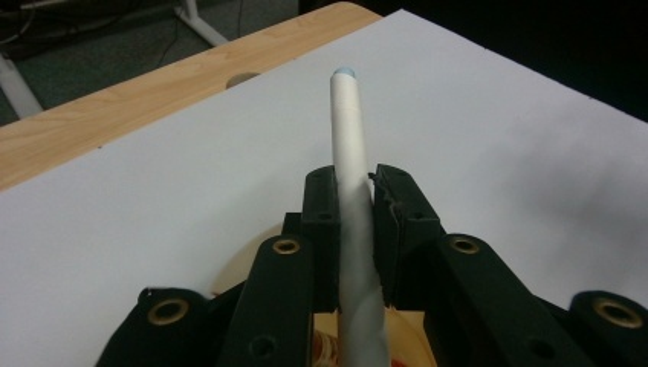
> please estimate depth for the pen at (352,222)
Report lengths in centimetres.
Looks like 9.5 cm.
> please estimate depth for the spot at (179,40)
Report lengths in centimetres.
Looks like 150.1 cm.
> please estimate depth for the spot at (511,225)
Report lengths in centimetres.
Looks like 24.0 cm.
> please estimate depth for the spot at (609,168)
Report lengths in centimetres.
Looks like 29.1 cm.
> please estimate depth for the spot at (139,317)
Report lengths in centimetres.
Looks like 5.8 cm.
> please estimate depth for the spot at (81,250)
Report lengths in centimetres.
Looks like 19.7 cm.
